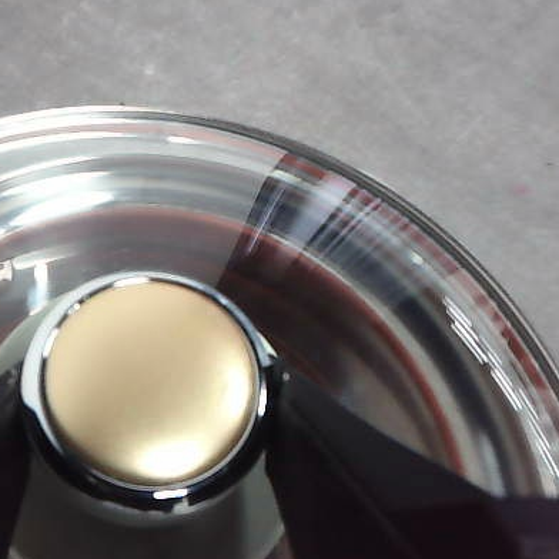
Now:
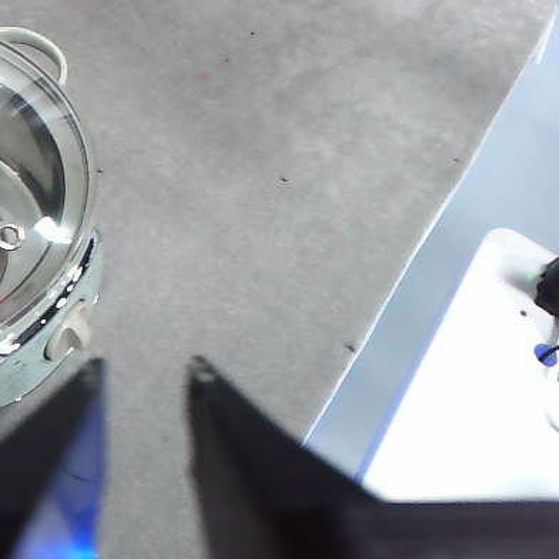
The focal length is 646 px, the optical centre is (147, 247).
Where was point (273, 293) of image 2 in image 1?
out of view
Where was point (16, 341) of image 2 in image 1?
out of view
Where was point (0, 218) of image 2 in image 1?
hidden
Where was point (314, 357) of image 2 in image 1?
out of view
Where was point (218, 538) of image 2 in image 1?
on the gripper
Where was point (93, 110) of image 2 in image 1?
hidden
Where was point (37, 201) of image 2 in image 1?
hidden
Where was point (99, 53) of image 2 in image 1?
[365, 157]
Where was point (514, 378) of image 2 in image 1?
out of view
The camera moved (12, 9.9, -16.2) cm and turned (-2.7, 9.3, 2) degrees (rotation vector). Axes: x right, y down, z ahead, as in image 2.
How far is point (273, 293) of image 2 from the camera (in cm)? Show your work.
Same point in image 1: out of view, so can't triangulate
Estimated depth: about 51.5 cm
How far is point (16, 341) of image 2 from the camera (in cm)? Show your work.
Same point in image 1: out of view, so can't triangulate
Estimated depth: about 34.0 cm
